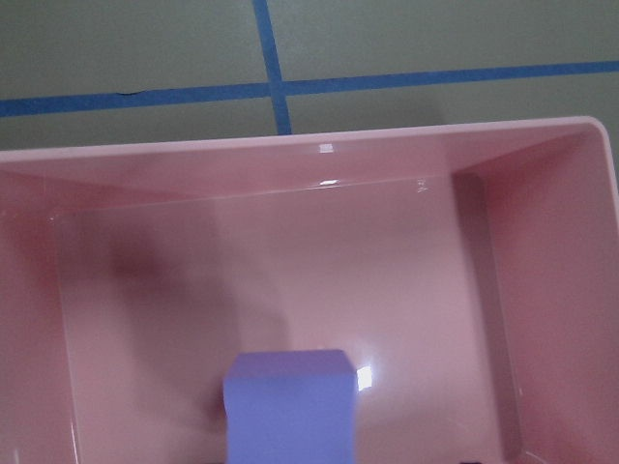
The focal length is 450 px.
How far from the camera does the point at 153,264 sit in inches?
10.85

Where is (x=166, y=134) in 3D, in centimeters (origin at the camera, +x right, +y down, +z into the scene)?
(-9.2, -6.4, 28.8)

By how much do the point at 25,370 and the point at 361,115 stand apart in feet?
0.852

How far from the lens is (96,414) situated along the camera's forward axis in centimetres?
26.2

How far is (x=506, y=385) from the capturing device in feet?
1.119

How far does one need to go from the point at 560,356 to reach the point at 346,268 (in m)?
0.156

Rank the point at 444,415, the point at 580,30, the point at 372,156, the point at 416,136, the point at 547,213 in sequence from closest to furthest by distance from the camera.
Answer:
1. the point at 416,136
2. the point at 372,156
3. the point at 547,213
4. the point at 444,415
5. the point at 580,30

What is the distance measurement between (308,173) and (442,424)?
207mm

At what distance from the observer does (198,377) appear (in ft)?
0.916

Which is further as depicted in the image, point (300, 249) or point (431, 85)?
point (431, 85)

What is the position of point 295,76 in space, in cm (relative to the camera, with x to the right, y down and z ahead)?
(-1.0, -11.1, 31.6)

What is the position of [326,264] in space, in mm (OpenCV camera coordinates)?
(12, 21, 308)

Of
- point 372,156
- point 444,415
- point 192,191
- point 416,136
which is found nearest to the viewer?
point 416,136

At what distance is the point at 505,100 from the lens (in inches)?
14.43

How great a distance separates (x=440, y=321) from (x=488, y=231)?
0.081 m

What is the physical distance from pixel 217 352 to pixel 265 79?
18.5 centimetres

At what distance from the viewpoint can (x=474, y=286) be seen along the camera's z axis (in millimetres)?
339

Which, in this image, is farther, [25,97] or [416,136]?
[25,97]

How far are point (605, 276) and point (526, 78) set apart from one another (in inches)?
7.46

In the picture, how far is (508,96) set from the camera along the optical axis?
1.206ft

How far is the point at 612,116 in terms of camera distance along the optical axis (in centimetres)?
39.9

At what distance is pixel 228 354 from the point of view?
28.5 centimetres

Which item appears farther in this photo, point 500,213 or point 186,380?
point 500,213
